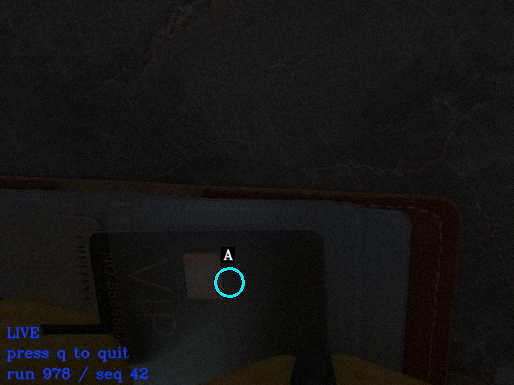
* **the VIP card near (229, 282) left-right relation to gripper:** left
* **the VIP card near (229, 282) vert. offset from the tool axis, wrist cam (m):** up 0.02
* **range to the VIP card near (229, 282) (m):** 0.09
